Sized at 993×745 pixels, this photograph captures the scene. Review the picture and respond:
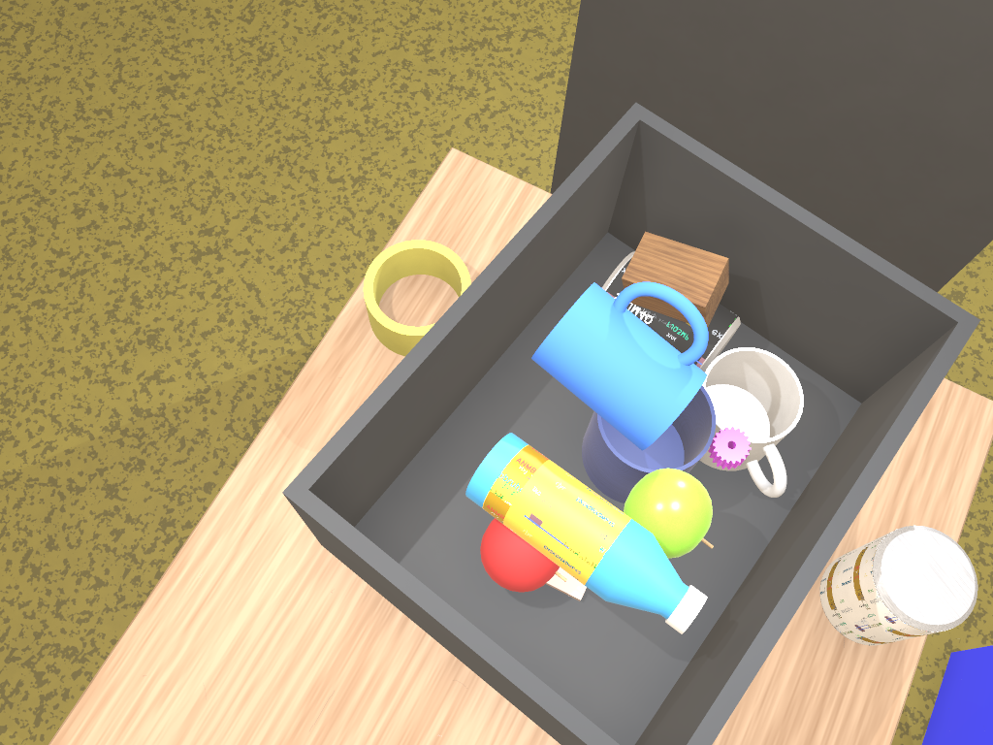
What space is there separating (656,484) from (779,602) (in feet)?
0.37

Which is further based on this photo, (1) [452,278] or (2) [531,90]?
(2) [531,90]

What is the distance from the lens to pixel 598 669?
69.7 centimetres

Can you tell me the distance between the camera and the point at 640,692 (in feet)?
2.27

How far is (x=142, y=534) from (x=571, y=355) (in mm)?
1085

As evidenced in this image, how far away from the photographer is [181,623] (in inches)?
27.68

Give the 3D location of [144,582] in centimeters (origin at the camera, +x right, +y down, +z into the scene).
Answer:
(-56.3, 33.6, 143.0)

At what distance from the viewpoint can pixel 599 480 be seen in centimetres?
73.4

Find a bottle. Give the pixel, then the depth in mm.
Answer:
(581, 532), 584 mm

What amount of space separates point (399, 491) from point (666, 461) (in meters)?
0.23

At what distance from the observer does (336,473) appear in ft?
1.98

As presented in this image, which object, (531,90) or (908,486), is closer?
(908,486)

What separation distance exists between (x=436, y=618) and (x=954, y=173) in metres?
0.86

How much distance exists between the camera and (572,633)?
70.7 centimetres

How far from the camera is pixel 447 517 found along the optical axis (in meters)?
0.74

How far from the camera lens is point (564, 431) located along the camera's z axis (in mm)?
771

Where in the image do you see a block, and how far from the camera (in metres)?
(678, 274), 0.697 metres

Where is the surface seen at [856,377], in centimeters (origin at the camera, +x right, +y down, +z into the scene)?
(30.9, 0.5, 76.5)
